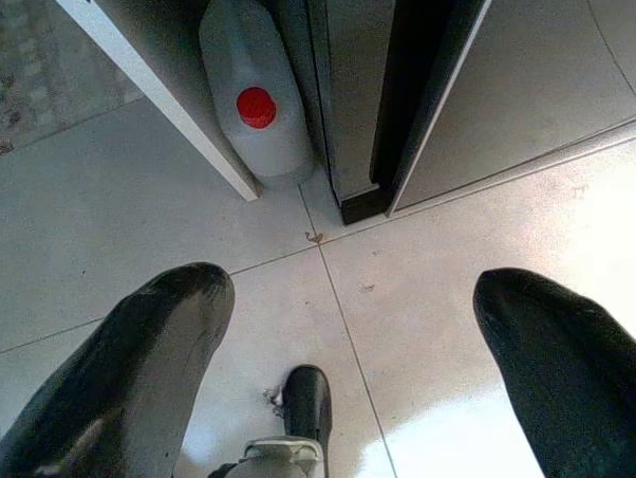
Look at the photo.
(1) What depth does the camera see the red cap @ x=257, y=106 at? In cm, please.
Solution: 49.3 cm
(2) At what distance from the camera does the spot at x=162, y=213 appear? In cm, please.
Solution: 71.5 cm
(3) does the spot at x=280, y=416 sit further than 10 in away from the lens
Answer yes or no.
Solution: yes
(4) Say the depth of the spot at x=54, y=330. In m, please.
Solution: 0.711 m
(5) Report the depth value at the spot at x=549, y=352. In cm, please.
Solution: 7.5 cm
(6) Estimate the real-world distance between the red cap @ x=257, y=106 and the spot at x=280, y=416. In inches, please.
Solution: 17.8 in
